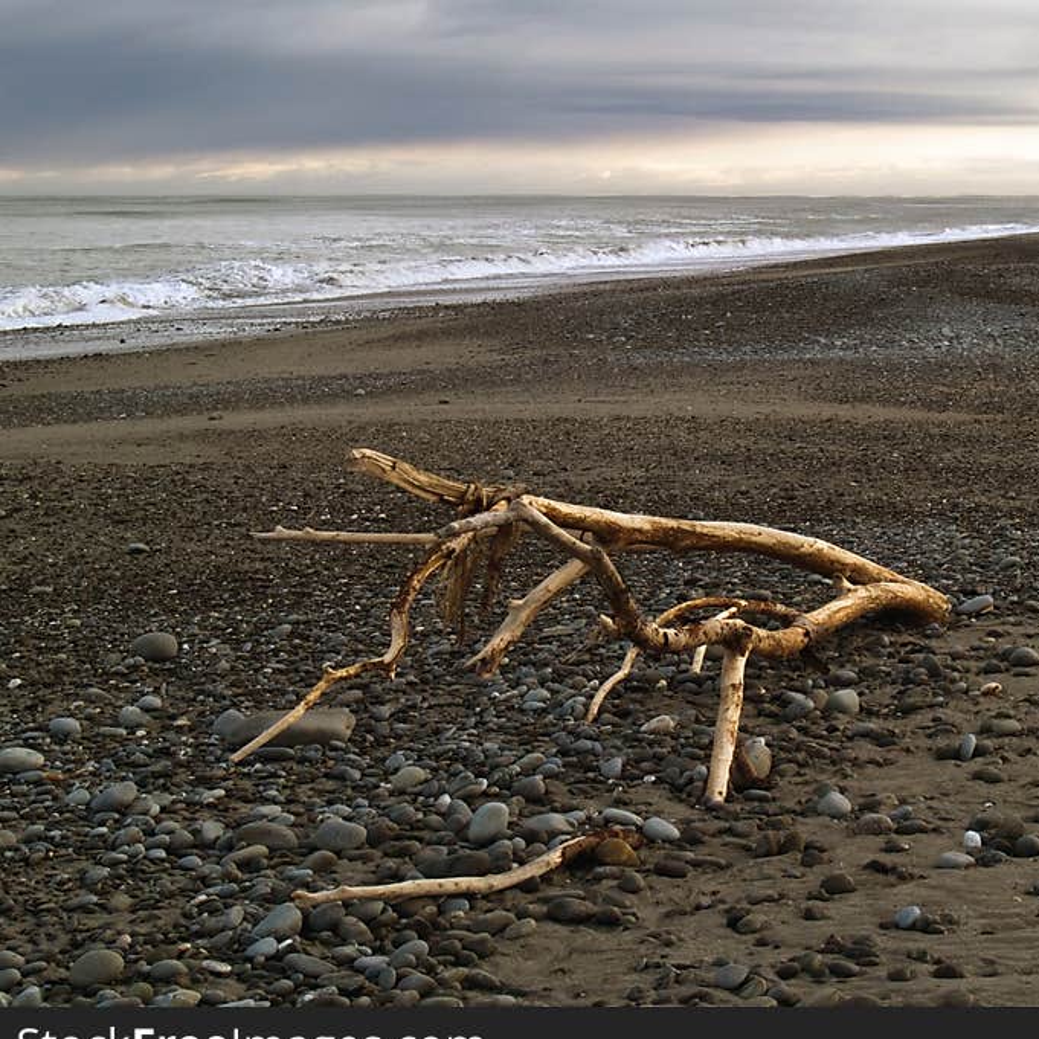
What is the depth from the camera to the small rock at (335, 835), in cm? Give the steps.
Edges: (315, 830), (366, 843)
Actual size across the line of sight ~ 18.8 cm
Apparent size = sqrt((366 - 315)**2 + (843 - 830)**2) = 53 px
Focal length ~ 1360 px
Depth = focal length * actual size / apparent size = 1360 * 18.8 / 53 = 482.4 cm
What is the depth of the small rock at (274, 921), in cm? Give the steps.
Edges: (252, 928), (301, 928)
Actual size across the line of sight ~ 15.1 cm
Apparent size = 301 - 252 = 49 px
Depth = focal length * actual size / apparent size = 1360 * 15.1 / 49 = 419.1 cm
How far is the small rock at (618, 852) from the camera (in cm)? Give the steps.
Edges: (592, 850), (638, 855)
Actual size across the line of sight ~ 15.6 cm
Apparent size = sqrt((638 - 592)**2 + (855 - 850)**2) = 46 px
Depth = focal length * actual size / apparent size = 1360 * 15.6 / 46 = 461.2 cm
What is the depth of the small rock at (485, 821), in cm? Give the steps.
Edges: (488, 802), (488, 845)
Actual size across the line of sight ~ 15.4 cm
Apparent size = 845 - 802 = 43 px
Depth = focal length * actual size / apparent size = 1360 * 15.4 / 43 = 487.1 cm
